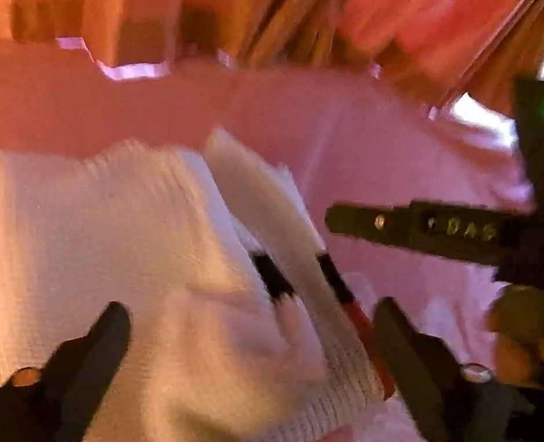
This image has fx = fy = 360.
The distance from the camera to the surface at [257, 46] comes out to 48.2 centimetres.
The depth of the surface at [374, 416] is 29.6 centimetres.
The vector from the surface at [257, 46] to the surface at [2, 38] has a length of 36.9 centimetres.
The surface at [83, 85] appears at a camera distance of 37.1 centimetres.
From the camera's viewpoint, the closer of the surface at [442, 53] and the surface at [2, 38] is the surface at [2, 38].
The real-world distance between the surface at [442, 53] and the surface at [374, 416] is approximately 67.8 centimetres.
The depth of the surface at [469, 117] is 76.9 centimetres.
